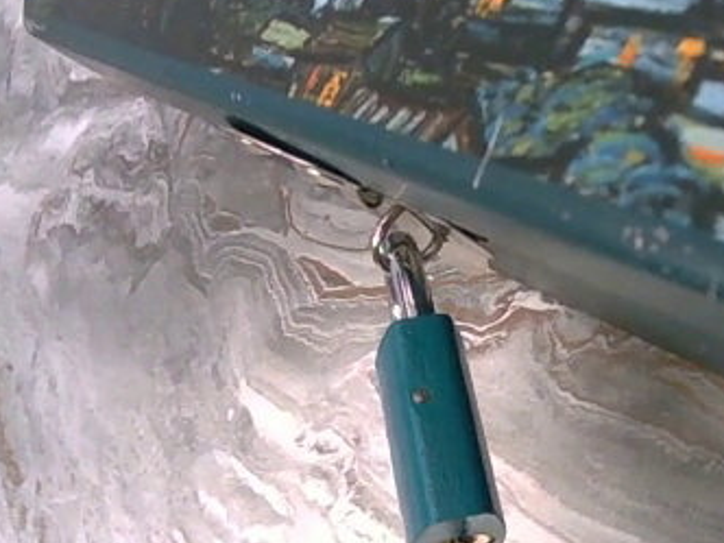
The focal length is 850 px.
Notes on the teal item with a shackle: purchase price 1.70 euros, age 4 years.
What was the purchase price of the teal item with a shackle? 1.70 euros
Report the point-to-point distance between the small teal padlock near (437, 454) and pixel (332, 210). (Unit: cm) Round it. 12 centimetres
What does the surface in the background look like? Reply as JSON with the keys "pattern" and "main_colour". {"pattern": "marbled", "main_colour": "grey"}
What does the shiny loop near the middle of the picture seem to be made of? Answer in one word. Metal
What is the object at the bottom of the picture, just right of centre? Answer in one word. Padlock
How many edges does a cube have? 12 edges
